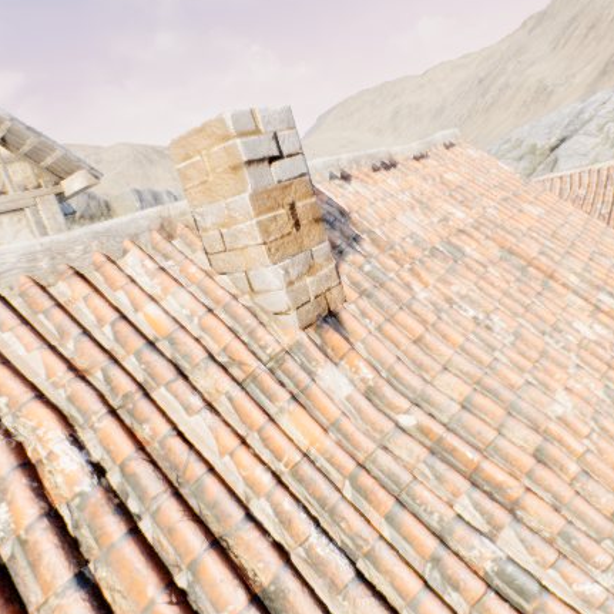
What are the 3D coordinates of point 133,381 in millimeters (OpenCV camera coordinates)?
(-739, 312, 1979)

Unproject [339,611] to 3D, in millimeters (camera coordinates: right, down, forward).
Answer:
(119, 1075, 1665)

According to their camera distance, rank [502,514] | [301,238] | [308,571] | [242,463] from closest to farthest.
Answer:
[308,571] → [242,463] → [502,514] → [301,238]

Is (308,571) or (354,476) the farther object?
(354,476)

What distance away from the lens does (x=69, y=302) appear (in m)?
2.25

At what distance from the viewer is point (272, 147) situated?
2.44 m

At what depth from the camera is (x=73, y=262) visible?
2.38 m

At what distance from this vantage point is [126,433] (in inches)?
70.8

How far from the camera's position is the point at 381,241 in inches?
138

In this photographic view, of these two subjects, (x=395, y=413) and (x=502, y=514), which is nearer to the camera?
(x=502, y=514)

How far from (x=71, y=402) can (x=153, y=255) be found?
104 cm

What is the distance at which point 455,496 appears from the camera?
2127 mm

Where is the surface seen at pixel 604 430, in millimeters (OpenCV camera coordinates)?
(1820, 751, 2781)

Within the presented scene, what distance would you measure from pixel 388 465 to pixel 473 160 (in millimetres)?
4937

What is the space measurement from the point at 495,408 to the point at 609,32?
89275mm

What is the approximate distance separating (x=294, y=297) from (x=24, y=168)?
22.8 feet

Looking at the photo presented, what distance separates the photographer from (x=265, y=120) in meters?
2.41

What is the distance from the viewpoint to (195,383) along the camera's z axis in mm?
2128

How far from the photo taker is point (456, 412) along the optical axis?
246 cm

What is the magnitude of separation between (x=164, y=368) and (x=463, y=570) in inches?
58.6

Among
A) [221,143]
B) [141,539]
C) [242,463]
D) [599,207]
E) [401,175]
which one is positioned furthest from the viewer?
[599,207]

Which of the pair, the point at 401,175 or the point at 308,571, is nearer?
the point at 308,571

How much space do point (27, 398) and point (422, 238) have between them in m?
2.96
